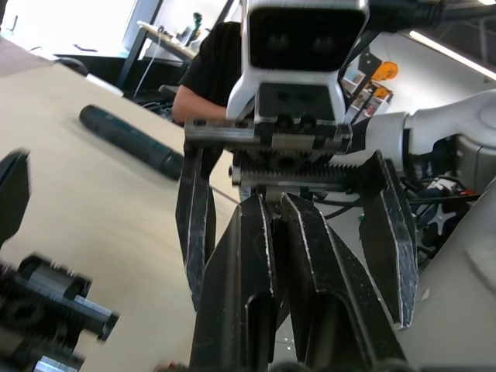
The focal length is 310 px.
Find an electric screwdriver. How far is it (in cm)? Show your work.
Pixel: (128, 139)
Endpoints: (125, 151), (138, 129)
Size in the image = sqrt((138 - 125)**2 + (151 - 129)**2) = 26 px
Physical size ~ 3.7 cm
Distance from the camera = focal length * physical size / size in the image = 310 * 3.7 / 26 = 44.1 cm
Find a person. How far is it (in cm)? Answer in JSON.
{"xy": [208, 78], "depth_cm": 91.7}
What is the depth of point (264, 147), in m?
0.13
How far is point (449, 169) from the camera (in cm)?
24.6
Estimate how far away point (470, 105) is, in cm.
23.7
